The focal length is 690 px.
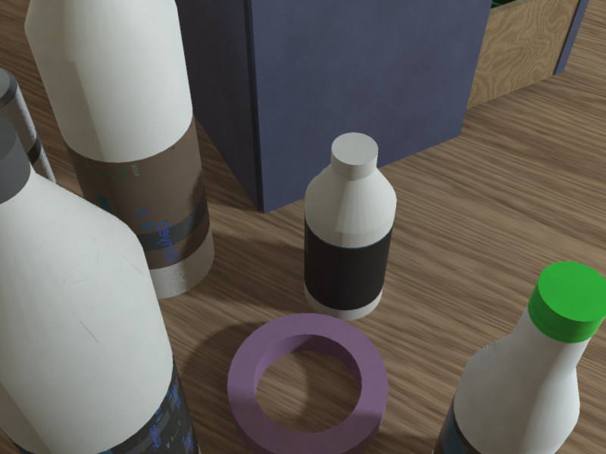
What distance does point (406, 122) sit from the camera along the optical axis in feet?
2.046

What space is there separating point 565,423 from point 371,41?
12.47 inches

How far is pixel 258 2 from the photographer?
1.493 feet

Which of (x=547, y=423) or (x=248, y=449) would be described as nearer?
(x=547, y=423)

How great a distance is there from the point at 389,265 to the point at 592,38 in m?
0.411

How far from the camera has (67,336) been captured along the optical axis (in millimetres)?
256

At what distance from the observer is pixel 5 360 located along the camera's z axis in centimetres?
25.4

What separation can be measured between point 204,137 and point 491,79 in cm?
28.5

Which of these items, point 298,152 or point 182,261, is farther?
point 298,152

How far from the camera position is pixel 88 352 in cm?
26.2

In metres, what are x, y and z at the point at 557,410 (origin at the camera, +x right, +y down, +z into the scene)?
(0.120, 0.087, 0.326)

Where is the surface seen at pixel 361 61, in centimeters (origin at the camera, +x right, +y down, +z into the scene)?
(4.6, -12.9, 54.1)

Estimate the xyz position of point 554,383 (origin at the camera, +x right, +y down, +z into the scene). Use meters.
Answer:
(0.115, 0.071, 0.315)

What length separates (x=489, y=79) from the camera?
0.673m

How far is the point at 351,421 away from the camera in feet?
1.530

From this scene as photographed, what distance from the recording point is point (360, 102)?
1.883 feet

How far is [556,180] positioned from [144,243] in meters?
0.382

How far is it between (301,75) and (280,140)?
0.201ft

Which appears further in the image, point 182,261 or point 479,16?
point 479,16

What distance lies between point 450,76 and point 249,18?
21.9 cm

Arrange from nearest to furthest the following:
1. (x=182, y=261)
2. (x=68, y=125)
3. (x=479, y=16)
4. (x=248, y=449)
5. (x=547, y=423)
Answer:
(x=547, y=423) → (x=68, y=125) → (x=248, y=449) → (x=182, y=261) → (x=479, y=16)

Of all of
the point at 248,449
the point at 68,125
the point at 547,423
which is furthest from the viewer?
the point at 248,449

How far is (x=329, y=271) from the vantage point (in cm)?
49.9
